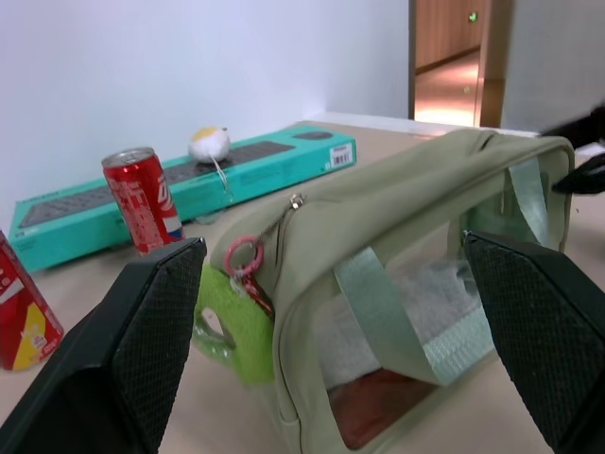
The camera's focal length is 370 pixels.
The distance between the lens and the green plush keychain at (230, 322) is 174 millimetres.
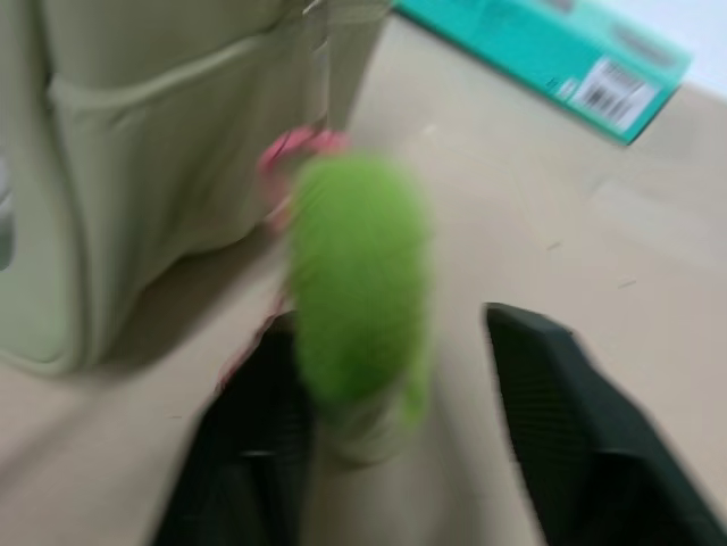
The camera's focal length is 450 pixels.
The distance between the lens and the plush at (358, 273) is 60 millimetres.
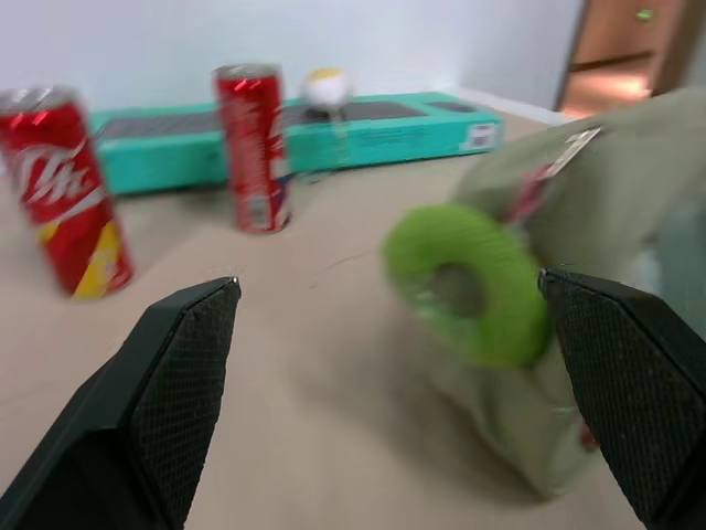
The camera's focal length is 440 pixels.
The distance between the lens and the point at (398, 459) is 211 millimetres.
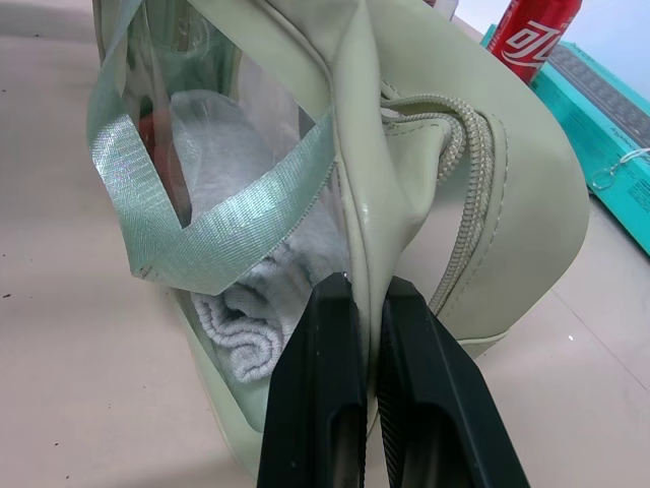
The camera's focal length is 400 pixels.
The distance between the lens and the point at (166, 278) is 136 millimetres.
